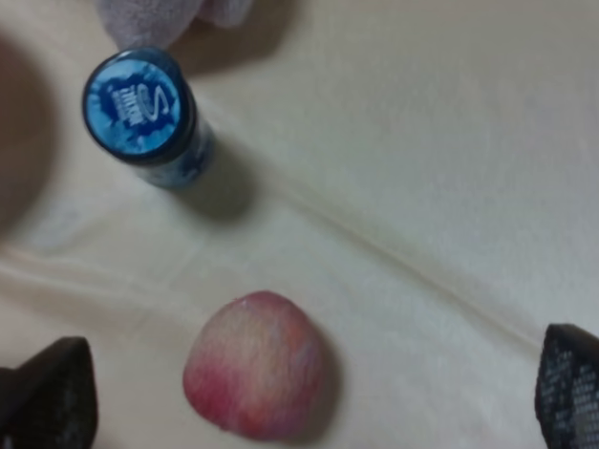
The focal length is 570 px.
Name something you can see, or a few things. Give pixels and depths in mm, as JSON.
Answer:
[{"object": "bottle", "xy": [141, 110], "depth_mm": 252}, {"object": "peach", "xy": [255, 365], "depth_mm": 263}]

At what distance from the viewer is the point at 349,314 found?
1.091ft

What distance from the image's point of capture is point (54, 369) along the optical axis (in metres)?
0.10

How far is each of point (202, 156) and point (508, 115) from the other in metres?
0.18

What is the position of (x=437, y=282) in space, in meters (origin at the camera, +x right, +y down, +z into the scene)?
(0.080, 0.034, 0.337)

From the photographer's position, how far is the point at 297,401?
271mm

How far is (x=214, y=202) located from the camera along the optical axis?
33.5 centimetres

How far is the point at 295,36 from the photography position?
34.8 cm

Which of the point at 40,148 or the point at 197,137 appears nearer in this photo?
the point at 197,137

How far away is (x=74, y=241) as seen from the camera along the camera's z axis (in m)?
0.33

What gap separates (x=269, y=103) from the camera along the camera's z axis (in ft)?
1.12

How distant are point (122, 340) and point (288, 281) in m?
0.10

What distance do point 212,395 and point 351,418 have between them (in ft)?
0.32

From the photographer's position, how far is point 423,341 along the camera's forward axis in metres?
0.33

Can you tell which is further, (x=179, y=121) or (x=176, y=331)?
(x=176, y=331)

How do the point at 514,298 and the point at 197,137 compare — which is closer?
the point at 197,137

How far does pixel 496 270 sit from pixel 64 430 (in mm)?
281

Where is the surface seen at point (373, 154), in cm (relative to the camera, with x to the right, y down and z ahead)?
(4.4, -4.2, 34.3)
